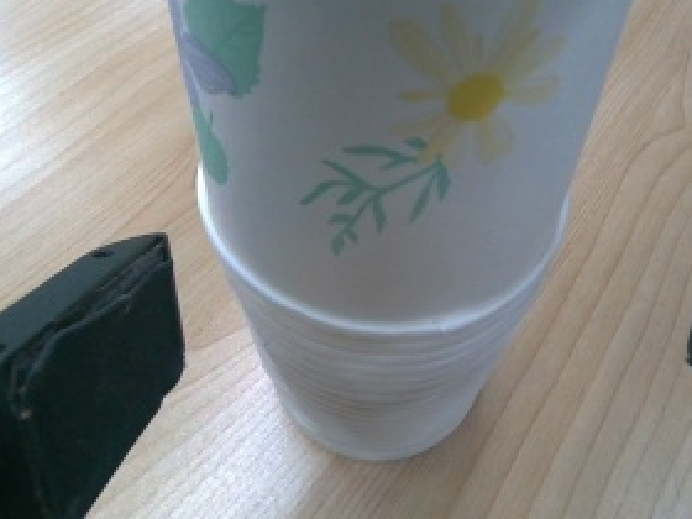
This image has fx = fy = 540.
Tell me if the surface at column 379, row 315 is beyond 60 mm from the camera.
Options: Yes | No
Yes
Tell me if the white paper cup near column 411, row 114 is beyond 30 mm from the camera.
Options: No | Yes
Yes
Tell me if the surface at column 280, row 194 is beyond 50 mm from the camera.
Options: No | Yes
Yes
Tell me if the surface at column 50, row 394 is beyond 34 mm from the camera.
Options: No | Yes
Yes
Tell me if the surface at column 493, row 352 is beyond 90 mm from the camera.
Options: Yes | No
Yes
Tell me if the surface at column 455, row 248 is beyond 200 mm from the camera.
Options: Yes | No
No
